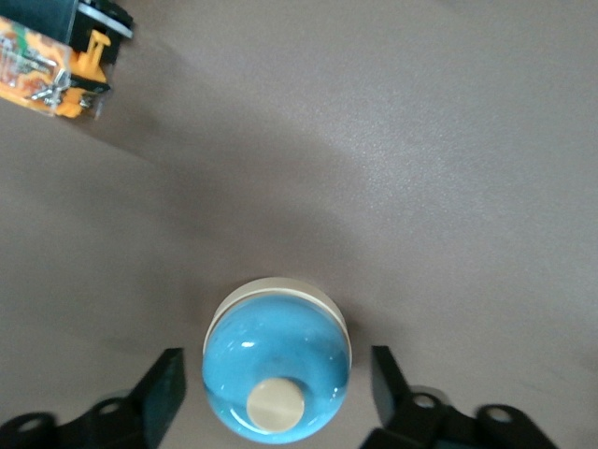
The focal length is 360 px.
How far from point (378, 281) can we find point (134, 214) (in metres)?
0.108

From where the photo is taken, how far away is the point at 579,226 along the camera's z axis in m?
0.155

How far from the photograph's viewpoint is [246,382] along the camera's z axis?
0.416ft

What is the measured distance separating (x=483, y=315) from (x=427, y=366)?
0.112 ft

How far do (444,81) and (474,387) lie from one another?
13.8 centimetres

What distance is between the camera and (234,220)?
0.497 ft

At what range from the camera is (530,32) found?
0.141 metres

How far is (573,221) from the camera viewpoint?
6.10 inches

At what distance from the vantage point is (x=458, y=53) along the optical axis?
14.2cm

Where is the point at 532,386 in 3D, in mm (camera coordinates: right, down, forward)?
(109, 76, 169)

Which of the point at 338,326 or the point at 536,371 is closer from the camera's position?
the point at 338,326

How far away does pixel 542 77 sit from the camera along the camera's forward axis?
0.144 metres

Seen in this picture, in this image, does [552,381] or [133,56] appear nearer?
[133,56]

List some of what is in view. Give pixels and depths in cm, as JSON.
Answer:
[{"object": "blue bell", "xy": [277, 367], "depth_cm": 12.6}]

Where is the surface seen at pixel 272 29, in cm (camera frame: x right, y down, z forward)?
(-1.1, -7.6, 13.8)

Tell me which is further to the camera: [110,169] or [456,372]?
[456,372]

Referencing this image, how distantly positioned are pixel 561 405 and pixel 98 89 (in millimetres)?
244

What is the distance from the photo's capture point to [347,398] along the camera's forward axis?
0.551 ft
